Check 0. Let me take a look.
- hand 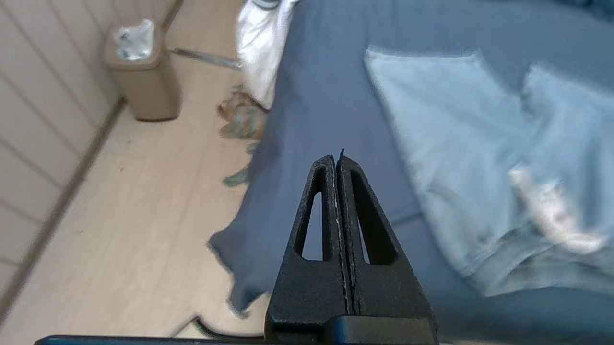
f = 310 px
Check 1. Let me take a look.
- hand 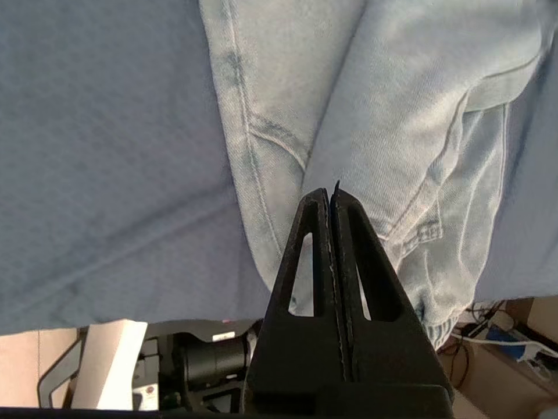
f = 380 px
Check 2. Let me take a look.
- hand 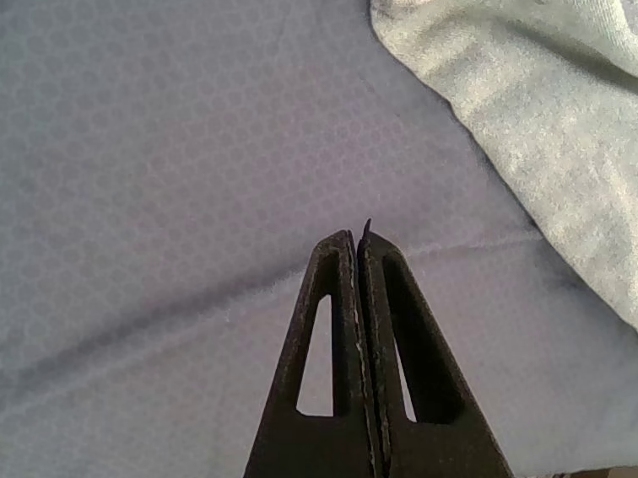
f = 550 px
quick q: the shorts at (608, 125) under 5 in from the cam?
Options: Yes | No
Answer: No
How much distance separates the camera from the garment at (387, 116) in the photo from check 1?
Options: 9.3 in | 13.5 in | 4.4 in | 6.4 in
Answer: 9.3 in
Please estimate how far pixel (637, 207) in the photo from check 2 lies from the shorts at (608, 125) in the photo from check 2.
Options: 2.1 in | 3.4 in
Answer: 2.1 in
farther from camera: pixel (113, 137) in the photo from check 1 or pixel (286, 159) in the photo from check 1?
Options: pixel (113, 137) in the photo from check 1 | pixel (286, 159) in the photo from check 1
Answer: pixel (286, 159) in the photo from check 1
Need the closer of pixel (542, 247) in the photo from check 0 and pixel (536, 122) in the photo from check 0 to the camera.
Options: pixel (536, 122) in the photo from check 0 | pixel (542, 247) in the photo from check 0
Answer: pixel (542, 247) in the photo from check 0
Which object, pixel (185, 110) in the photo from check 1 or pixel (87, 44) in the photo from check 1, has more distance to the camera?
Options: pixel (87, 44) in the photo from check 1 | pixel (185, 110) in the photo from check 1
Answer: pixel (185, 110) in the photo from check 1
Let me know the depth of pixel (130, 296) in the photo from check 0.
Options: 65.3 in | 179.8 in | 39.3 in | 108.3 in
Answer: 39.3 in
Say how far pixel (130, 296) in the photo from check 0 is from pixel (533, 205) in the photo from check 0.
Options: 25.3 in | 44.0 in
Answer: 44.0 in
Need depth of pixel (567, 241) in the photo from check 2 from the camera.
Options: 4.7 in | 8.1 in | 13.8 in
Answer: 13.8 in
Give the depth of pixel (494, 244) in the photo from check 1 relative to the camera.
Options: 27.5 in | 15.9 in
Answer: 15.9 in
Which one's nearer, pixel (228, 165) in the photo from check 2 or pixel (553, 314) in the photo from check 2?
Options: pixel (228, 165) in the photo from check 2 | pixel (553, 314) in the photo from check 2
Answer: pixel (228, 165) in the photo from check 2
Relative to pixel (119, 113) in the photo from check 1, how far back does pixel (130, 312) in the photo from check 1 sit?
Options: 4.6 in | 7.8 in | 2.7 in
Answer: 2.7 in
